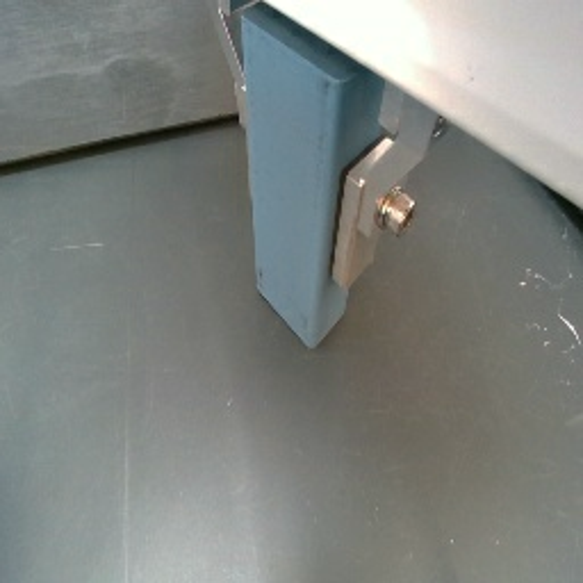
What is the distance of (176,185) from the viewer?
231 millimetres

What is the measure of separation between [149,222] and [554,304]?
224 millimetres

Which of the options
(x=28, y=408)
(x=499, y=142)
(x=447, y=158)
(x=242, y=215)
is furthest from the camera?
(x=447, y=158)

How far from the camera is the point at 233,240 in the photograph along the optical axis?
0.206 m

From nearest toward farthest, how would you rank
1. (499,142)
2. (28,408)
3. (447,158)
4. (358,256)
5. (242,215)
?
(499,142)
(358,256)
(28,408)
(242,215)
(447,158)

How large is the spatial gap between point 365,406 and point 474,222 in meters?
0.115

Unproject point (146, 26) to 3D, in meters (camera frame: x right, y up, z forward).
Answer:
(-0.093, 0.135, 0.237)

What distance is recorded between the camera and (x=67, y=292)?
190mm

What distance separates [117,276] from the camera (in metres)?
0.195

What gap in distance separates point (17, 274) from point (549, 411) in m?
0.271

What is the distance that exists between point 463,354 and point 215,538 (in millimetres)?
124

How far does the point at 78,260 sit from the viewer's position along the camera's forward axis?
0.201 meters

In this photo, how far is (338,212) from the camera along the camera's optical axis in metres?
0.120

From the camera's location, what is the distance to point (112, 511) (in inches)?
5.39

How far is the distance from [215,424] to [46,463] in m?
0.070

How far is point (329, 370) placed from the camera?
164 mm

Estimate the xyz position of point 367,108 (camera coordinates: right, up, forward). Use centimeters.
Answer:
(2.4, 4.0, 10.2)

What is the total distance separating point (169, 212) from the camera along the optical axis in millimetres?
218

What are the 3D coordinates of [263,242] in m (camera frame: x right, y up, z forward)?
(-0.009, 0.017, 0.156)

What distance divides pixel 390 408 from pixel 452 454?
27 mm

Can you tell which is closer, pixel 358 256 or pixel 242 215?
pixel 358 256

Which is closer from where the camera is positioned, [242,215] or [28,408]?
[28,408]

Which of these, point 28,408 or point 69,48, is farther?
point 69,48
